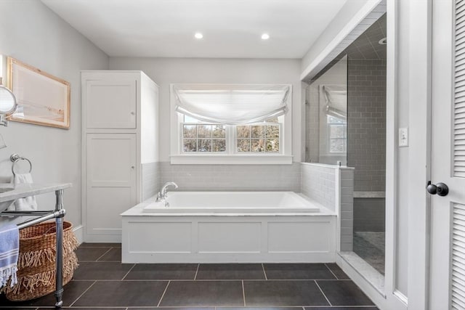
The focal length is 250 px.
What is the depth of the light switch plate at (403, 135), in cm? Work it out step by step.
Opposite edges: (403, 127), (403, 147)
True span ≈ 12.1 cm
Span in the image = 147 − 127 = 20 px
Depth = focal length × true span ÷ span in the image = 250 × 12.1 ÷ 20 = 151.2 cm
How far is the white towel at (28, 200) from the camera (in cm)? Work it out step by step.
Opposite edges: (23, 173), (23, 210)
True span ≈ 29.8 cm
Span in the image = 210 − 173 = 37 px
Depth = focal length × true span ÷ span in the image = 250 × 29.8 ÷ 37 = 201.4 cm
